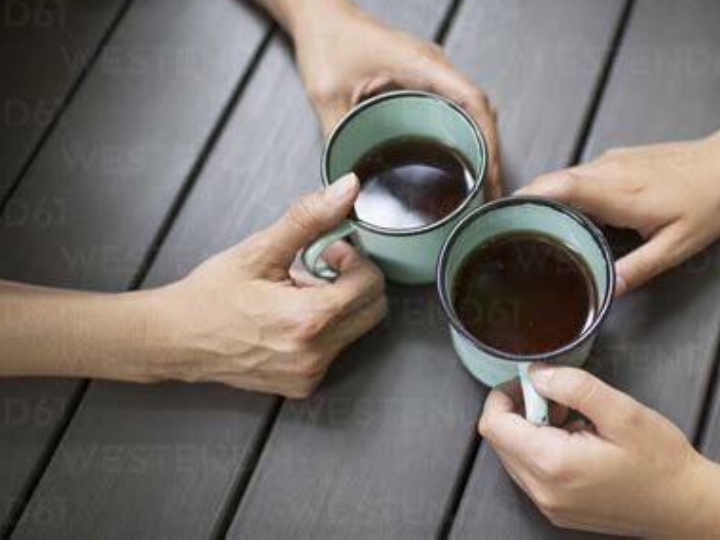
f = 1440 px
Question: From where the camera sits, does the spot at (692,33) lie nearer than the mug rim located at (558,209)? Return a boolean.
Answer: false

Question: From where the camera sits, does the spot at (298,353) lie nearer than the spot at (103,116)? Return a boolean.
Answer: true

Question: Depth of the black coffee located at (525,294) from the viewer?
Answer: approx. 0.731 metres

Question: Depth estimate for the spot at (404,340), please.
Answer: approx. 0.786 metres

